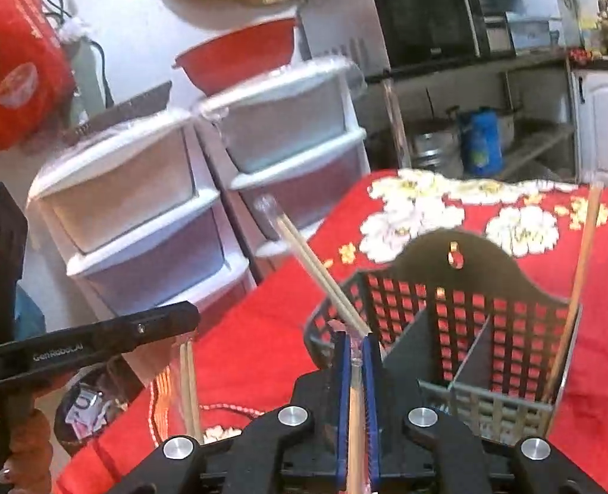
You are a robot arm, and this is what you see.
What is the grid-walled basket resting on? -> A red floral tablecloth
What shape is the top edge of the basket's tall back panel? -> It curves up into a rounded arch in the middle.
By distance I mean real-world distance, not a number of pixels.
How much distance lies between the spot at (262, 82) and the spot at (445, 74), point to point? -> 51.0cm.
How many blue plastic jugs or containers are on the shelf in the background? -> Just one
